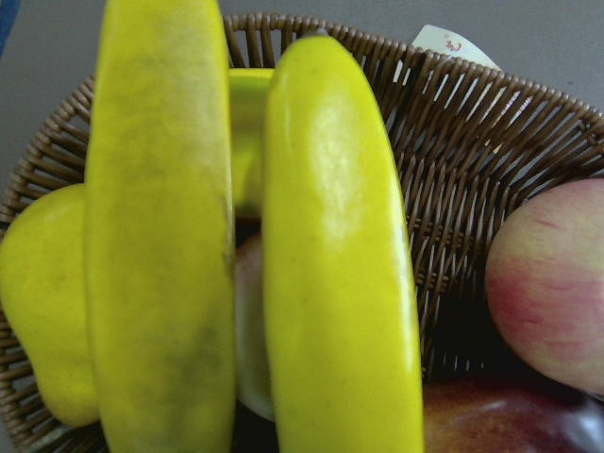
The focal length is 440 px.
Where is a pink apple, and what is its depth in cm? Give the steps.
Pixel: (545, 254)
Edge pixels: (544, 192), (544, 374)
Size in pixels = 374 - 192 = 182 px
Real size ≈ 7.0 cm
Distance = focal length · real size / size in pixels = 440 · 7.0 / 182 = 16.9 cm
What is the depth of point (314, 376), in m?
0.09
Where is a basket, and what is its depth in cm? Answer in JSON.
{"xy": [483, 137], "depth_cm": 20.6}
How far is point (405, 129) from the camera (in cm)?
21.0
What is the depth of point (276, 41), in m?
0.19
